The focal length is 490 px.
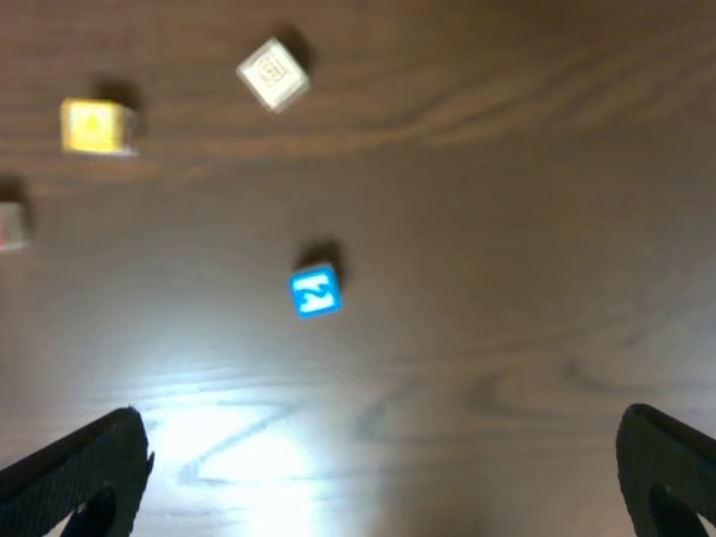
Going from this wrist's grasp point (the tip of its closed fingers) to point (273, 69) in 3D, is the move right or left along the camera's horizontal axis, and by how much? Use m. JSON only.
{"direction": "left", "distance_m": 0.057}

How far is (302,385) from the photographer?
37.4cm

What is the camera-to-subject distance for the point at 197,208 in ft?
1.151

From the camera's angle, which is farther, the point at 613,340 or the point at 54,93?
the point at 613,340

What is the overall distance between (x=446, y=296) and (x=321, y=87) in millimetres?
179

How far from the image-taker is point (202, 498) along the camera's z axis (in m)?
0.382

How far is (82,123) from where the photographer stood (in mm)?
310

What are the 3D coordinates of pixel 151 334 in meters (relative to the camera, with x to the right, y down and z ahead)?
(-0.152, 0.049, 0.362)

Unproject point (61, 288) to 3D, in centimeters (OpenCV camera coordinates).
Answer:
(-21.3, 1.5, 35.4)

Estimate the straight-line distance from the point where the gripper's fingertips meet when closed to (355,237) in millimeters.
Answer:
271

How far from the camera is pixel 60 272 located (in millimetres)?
352

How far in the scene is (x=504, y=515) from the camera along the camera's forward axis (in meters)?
0.399

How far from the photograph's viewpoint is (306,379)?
37.3 centimetres

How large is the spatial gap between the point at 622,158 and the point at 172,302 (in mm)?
356

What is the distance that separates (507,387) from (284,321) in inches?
7.26

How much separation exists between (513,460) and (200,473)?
25.0cm

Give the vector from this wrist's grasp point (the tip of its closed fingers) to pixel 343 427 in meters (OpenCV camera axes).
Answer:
(-0.014, 0.090, 0.285)

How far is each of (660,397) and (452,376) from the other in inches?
7.02

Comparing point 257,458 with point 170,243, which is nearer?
point 170,243

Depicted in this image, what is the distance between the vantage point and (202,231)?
35.3 cm

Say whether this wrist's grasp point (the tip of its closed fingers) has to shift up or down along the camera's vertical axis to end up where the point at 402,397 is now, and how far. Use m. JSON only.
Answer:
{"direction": "down", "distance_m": 0.067}

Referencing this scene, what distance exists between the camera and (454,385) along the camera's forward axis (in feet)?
1.247

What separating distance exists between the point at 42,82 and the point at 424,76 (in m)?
0.263

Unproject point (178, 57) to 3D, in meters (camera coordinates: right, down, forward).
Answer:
(-0.123, -0.146, 0.336)
